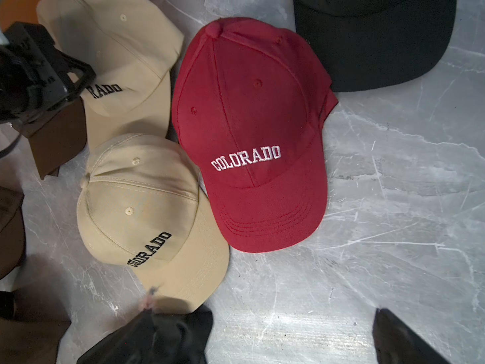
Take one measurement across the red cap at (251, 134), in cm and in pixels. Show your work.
Actual span ≈ 17.5 cm
Edges: (175, 127), (321, 142)
Span in the image = √((321 - 175)² + (142 - 127)²) = 147 px
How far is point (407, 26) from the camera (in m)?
0.250
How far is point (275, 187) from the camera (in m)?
0.267
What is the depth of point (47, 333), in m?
0.400
